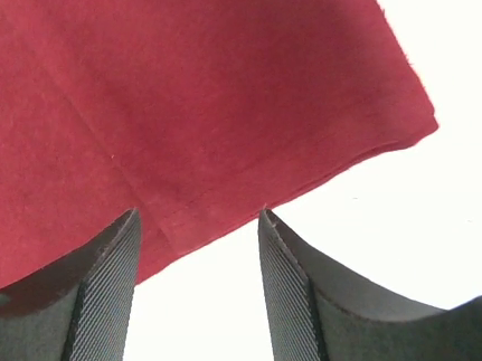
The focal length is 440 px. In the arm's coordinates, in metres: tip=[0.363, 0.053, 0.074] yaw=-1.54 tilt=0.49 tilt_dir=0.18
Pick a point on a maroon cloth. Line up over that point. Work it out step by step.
Maroon cloth: pixel (68, 56)
Going straight down, the gripper lands at: (209, 152)
Offset right in the image ≈ -0.064 m
Offset up in the image ≈ 0.043 m
Image right, in the arm's axes = (cos(yaw), sin(yaw)) = (cos(-1.54), sin(-1.54)) = (0.031, -1.000)
Image up, in the arm's axes = (-sin(yaw), cos(yaw)) = (1.000, 0.031)
Move = offset right * image right + offset up * image up = -0.064 * (0.031, -1.000) + 0.043 * (1.000, 0.031) = (0.041, 0.065) m
Target = tip + move = (0.363, 0.053) + (0.041, 0.065) = (0.404, 0.118) m
Distance to move = sqrt(0.041^2 + 0.065^2) = 0.077 m
Lined up already (within 0.02 m)? 0.077 >= 0.02, so no
